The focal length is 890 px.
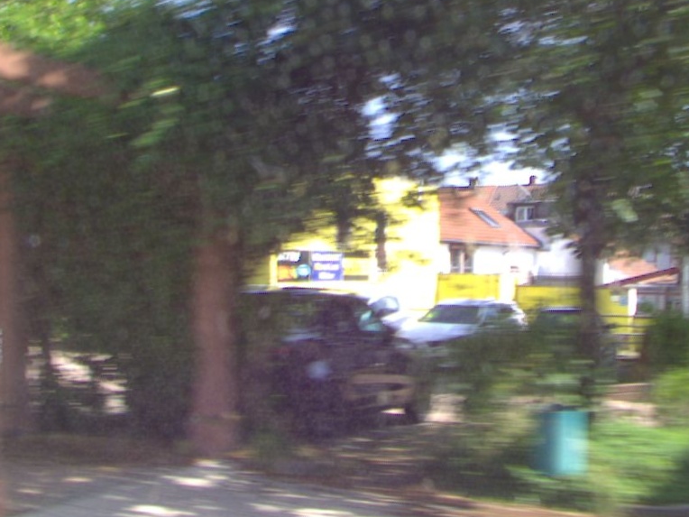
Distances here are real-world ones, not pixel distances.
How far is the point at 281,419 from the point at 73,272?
320cm

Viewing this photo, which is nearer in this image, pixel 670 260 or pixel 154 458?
pixel 154 458

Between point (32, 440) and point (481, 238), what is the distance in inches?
1437

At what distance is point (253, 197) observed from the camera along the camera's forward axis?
286 inches

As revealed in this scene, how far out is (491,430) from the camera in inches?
274

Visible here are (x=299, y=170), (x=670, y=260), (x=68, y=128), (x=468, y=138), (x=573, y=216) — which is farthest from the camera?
(x=573, y=216)

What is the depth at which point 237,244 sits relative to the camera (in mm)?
7444

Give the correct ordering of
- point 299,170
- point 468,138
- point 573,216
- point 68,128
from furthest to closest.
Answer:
point 573,216 > point 468,138 > point 299,170 > point 68,128

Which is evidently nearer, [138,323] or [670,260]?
[138,323]

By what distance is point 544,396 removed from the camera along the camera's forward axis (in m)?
8.55

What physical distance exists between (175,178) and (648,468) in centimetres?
458

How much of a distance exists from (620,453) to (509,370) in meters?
1.17

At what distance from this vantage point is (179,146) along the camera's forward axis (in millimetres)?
7197

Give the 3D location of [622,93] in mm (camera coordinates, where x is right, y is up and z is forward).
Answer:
(2140, 1214, 6868)

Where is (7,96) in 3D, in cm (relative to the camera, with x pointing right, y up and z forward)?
(-247, 113, 660)

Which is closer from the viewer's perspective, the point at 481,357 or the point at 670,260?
the point at 481,357

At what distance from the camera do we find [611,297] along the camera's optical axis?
35631mm

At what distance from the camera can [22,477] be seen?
23.0ft

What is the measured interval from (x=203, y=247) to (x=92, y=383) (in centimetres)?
257

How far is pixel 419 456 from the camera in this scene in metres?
7.33

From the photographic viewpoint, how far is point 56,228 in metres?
8.67

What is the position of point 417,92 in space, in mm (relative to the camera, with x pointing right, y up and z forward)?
(438, 939, 5307)

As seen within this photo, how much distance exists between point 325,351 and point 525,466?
13409 millimetres
